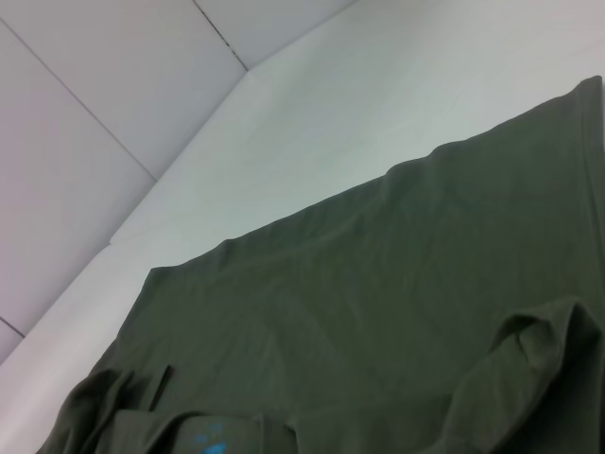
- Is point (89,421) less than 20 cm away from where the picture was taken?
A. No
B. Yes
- A
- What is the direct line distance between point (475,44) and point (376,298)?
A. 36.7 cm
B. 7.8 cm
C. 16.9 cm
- A
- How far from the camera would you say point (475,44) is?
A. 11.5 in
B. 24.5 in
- B
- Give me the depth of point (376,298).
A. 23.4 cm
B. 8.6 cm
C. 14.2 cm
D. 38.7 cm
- D
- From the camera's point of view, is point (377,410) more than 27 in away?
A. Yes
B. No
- B
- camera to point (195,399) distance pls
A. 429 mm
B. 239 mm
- A
